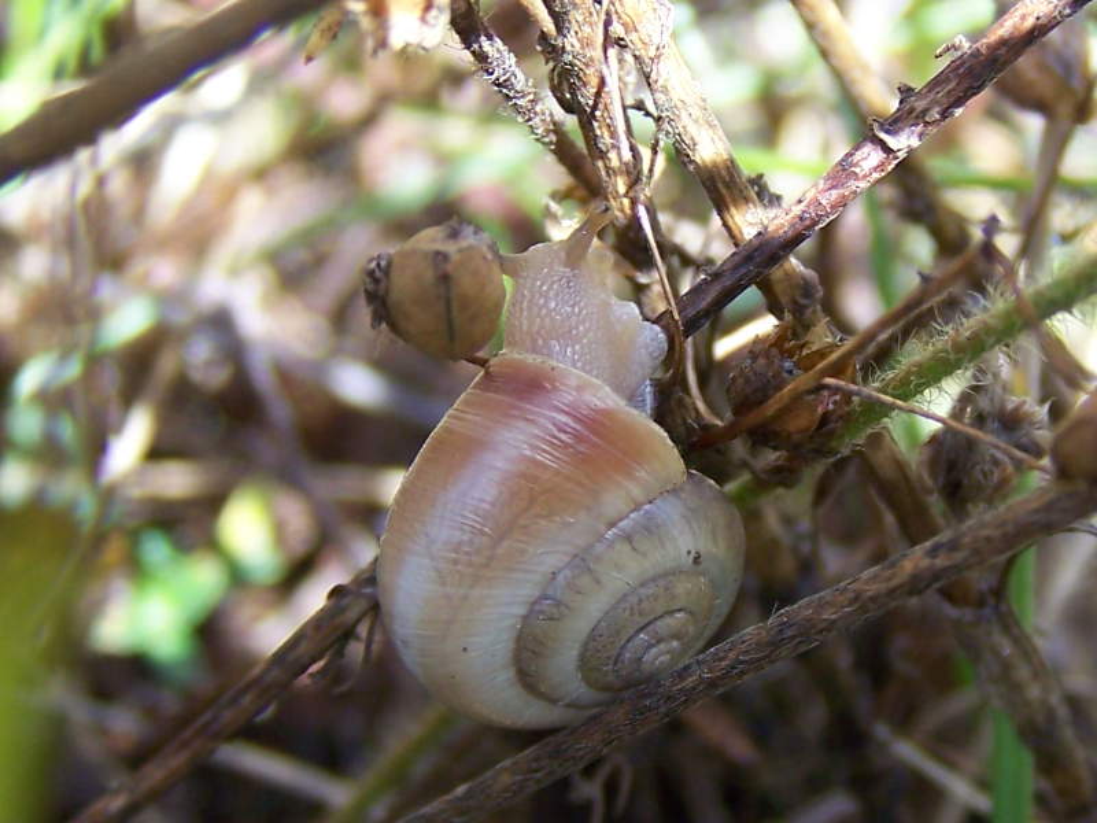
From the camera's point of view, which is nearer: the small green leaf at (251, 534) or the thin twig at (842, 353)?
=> thin twig
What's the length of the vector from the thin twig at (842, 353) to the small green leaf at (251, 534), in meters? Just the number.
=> 0.055
